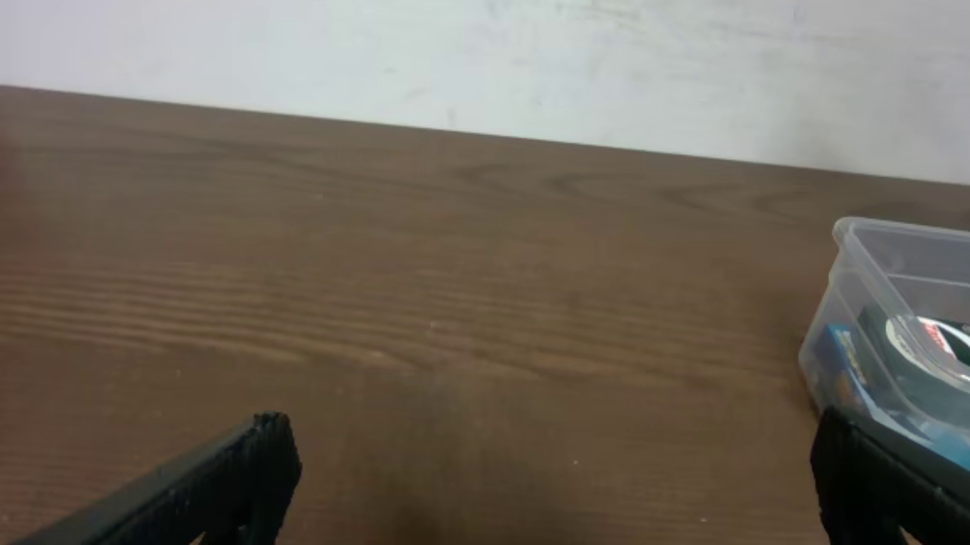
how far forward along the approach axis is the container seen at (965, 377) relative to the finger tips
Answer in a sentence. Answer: The along-axis distance from the fingertips to the container seen at (965, 377) works out to 106 mm.
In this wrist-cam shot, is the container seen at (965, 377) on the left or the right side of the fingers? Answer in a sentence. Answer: The side of the gripper that the container seen at (965, 377) is on is the right.
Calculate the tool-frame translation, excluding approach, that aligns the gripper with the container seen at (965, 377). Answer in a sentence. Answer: The sideways and vertical offset from the gripper's axis to the container seen at (965, 377) is 175 mm to the right and 75 mm down.
